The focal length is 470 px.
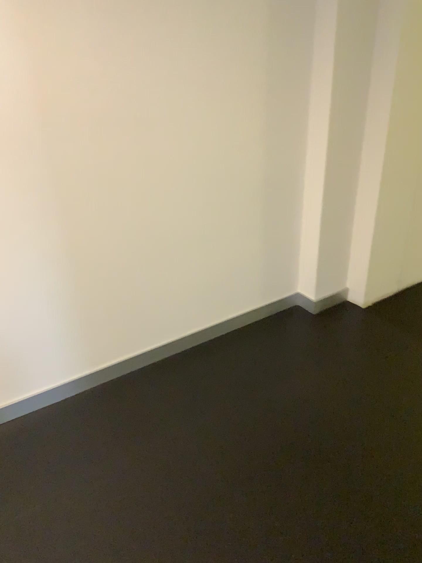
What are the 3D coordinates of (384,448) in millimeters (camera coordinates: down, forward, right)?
(637, 1778, 653)

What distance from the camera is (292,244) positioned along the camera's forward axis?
250 centimetres

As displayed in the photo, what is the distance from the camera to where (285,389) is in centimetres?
208

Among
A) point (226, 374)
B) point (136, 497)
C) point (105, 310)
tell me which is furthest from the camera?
point (226, 374)

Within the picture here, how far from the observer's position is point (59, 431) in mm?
1902

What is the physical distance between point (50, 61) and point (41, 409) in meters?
1.36

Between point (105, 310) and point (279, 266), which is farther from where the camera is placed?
point (279, 266)

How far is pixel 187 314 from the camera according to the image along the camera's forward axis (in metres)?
2.29

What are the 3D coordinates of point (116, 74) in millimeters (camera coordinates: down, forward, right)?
(-728, 1672, -339)

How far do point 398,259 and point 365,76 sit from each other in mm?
1009

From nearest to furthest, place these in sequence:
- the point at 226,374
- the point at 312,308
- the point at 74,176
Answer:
1. the point at 74,176
2. the point at 226,374
3. the point at 312,308

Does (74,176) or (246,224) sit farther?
(246,224)

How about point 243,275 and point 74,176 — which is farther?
point 243,275

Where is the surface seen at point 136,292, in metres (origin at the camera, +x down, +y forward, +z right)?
(0.06, 2.08, -0.33)

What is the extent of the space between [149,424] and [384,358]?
3.75 ft

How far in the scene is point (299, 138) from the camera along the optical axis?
2.22 meters

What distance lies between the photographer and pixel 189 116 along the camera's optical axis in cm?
189

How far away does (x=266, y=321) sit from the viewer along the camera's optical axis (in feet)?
8.35

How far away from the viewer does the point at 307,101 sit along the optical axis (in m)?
2.14

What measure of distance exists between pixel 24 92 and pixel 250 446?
1489 millimetres

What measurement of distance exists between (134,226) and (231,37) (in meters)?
0.84

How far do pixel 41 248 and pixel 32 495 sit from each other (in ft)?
2.88

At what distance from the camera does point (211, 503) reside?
5.22ft
